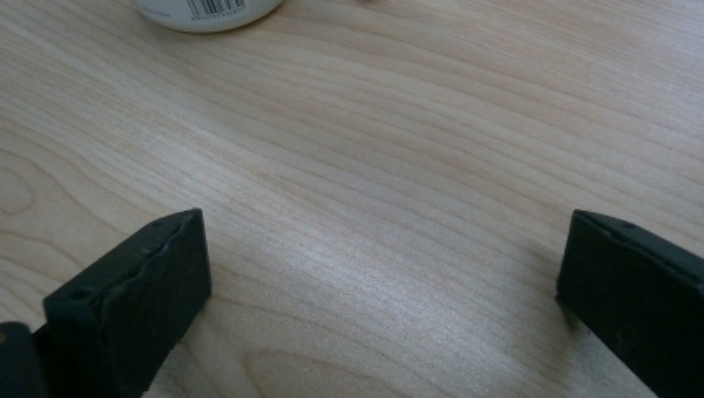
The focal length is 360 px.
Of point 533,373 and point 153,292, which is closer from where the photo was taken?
point 153,292

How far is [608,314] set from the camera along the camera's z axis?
70 millimetres

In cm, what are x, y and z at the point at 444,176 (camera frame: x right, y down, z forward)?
(2.8, -0.7, 11.0)

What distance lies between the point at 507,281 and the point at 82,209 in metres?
0.123

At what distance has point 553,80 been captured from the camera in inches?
5.04

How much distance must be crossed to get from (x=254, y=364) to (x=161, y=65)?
111 millimetres

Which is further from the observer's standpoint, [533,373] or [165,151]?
[165,151]

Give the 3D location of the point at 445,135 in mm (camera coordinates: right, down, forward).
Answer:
(31, -21, 117)

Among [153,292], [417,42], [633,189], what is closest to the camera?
[153,292]

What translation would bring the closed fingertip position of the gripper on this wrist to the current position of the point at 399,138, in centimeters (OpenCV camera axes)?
(0.7, -2.6, 0.4)

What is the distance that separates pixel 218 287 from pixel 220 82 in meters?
0.074

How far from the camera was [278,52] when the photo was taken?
136 mm

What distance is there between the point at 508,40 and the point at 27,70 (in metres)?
0.180

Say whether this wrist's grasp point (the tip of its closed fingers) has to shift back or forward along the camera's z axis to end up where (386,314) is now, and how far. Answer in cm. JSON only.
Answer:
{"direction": "back", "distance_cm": 2.1}

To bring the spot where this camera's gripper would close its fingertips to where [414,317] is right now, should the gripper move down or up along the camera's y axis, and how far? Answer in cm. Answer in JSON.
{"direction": "down", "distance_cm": 2.4}

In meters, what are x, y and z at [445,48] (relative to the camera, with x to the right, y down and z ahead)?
(0.036, -0.057, 0.136)

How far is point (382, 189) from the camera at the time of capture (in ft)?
0.354

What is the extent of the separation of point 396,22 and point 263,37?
0.053 metres

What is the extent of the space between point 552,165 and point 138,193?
0.127m

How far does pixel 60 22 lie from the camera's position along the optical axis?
14.4 centimetres

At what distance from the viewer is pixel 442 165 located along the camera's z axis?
0.112m

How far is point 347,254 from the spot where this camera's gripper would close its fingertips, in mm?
19

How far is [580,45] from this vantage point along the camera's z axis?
0.447 ft

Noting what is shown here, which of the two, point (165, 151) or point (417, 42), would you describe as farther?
point (417, 42)

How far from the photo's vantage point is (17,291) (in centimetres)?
9.5

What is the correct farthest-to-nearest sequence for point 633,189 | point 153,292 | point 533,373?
1. point 633,189
2. point 533,373
3. point 153,292

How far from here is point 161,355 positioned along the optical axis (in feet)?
0.218
